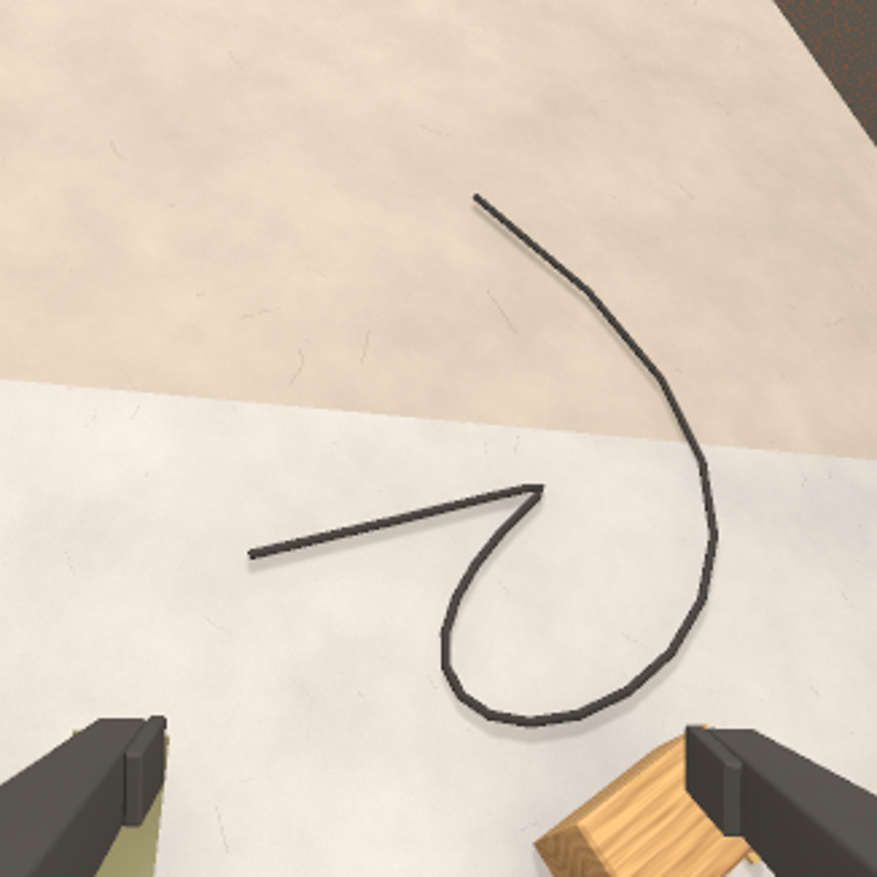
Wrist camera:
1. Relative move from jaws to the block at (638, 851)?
right: 72 mm, down: 79 mm and forward: 136 mm
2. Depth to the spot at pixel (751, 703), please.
about 346 mm
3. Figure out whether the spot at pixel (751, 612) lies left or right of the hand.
right
